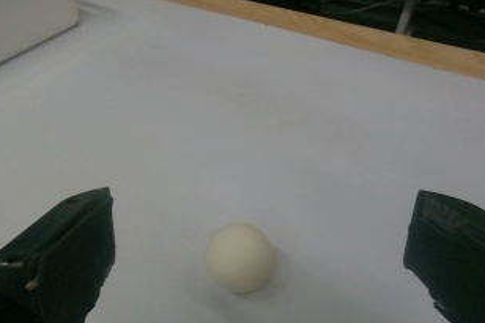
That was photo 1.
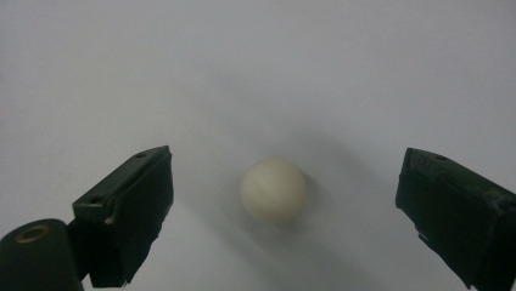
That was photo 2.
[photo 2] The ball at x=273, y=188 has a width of 3.9 cm.
